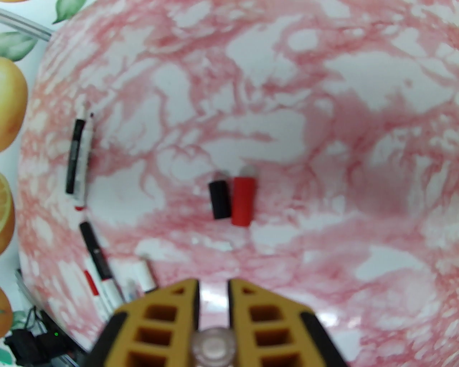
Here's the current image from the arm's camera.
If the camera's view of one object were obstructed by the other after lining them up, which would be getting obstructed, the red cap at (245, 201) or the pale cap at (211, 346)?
The red cap
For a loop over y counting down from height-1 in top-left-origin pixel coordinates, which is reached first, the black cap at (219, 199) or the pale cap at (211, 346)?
The pale cap
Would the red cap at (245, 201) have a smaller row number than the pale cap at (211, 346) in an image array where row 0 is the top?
Yes
